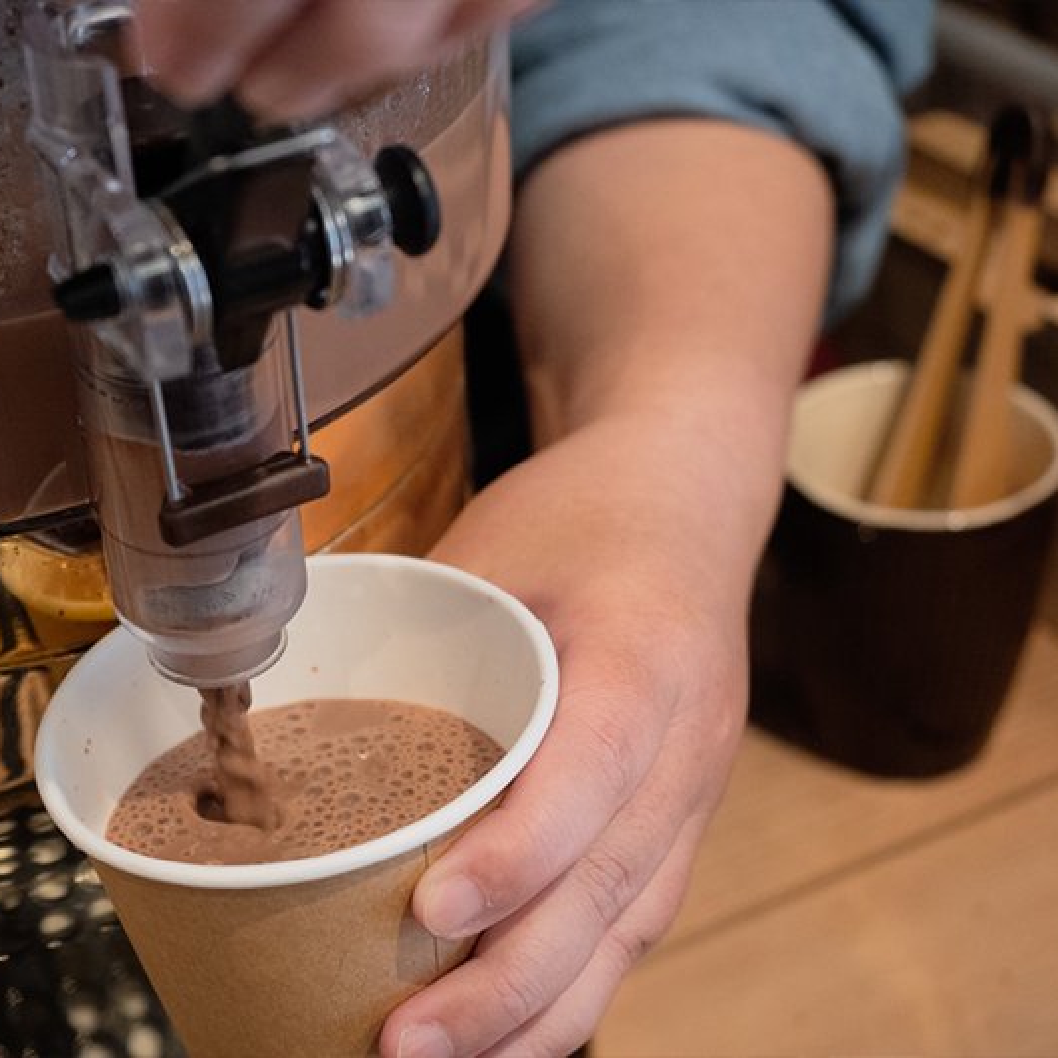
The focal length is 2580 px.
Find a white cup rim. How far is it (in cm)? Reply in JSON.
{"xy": [338, 856], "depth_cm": 43.0}
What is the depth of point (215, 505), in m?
0.416
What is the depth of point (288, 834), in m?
0.477
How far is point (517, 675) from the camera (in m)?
0.480
